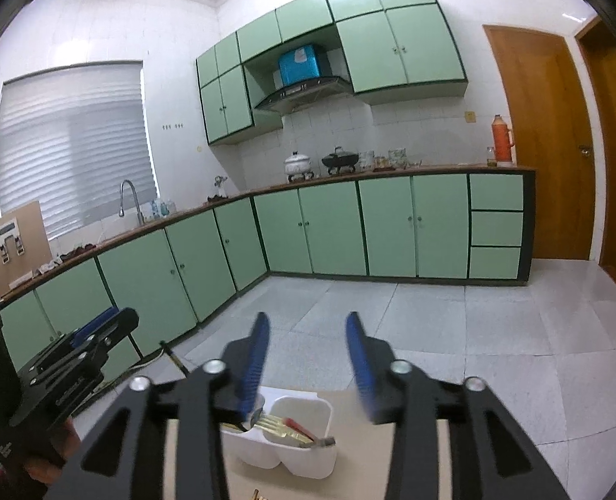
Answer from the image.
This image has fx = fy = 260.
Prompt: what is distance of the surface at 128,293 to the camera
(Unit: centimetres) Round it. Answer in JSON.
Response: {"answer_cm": 119}

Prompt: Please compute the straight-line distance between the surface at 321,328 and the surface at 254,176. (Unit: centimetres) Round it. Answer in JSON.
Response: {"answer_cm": 190}

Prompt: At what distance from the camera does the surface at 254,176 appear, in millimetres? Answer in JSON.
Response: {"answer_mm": 2680}

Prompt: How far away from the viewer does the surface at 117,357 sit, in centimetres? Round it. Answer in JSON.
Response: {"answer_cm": 109}

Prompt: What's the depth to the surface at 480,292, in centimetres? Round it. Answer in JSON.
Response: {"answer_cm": 137}

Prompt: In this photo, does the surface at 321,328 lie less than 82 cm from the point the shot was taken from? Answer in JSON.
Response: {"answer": false}

